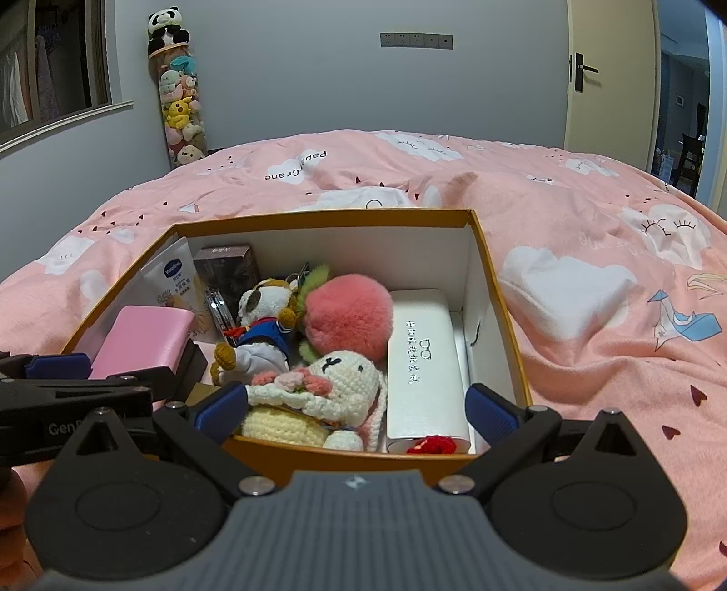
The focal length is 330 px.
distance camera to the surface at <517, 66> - 151 centimetres
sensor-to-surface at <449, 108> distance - 176 centimetres
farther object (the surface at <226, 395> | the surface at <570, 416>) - the surface at <570, 416>
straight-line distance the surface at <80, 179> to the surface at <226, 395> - 181 centimetres
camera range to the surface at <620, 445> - 6 centimetres
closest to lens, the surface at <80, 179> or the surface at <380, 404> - the surface at <380, 404>
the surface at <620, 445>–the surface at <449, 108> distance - 215 centimetres
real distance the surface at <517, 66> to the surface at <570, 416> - 218 centimetres
